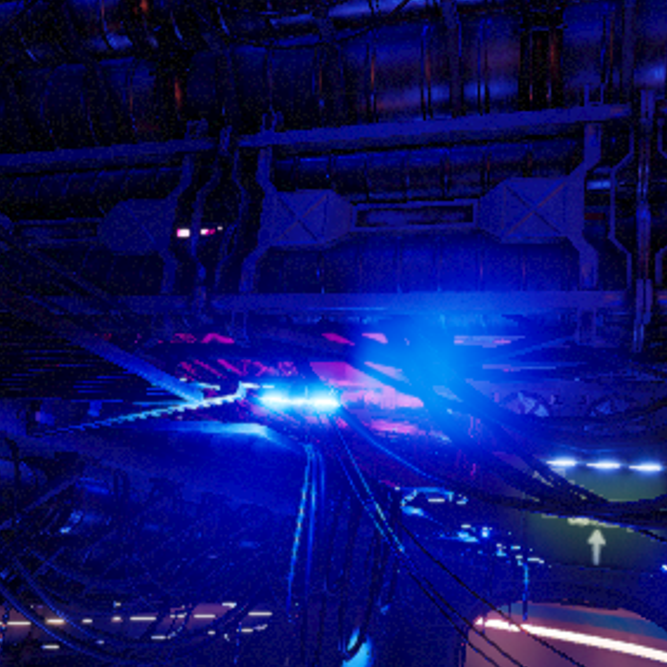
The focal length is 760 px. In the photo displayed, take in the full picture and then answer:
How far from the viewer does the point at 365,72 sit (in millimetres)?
9904

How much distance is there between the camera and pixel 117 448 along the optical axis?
29.7 feet

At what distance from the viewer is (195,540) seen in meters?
12.9

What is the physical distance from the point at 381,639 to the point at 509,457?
1227 cm

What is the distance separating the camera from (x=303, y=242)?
29.9 feet

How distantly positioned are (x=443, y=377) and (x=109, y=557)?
658 cm

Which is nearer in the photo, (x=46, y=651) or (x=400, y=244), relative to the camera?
(x=400, y=244)

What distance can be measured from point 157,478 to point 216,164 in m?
4.24

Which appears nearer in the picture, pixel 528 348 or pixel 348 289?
pixel 528 348

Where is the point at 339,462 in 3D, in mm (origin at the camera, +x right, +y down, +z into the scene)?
(94, 1740, 9920)

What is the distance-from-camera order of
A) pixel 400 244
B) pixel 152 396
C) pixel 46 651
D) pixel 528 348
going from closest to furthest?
pixel 152 396 < pixel 528 348 < pixel 400 244 < pixel 46 651

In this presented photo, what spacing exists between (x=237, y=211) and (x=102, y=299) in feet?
7.63

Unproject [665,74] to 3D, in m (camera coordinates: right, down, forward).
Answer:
(3.81, -2.92, 8.77)

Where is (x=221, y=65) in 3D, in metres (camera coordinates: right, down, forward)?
(-1.44, -3.44, 10.21)

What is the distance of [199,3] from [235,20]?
458mm

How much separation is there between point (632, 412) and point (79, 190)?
8.02 metres

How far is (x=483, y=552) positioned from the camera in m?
26.6

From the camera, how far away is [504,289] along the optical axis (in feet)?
28.6

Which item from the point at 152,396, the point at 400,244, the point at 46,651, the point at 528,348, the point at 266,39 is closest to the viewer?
the point at 152,396

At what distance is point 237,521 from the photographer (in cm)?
1336

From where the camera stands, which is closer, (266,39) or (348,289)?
(348,289)

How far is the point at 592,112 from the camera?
27.7 feet

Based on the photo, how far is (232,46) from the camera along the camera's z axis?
10845 millimetres
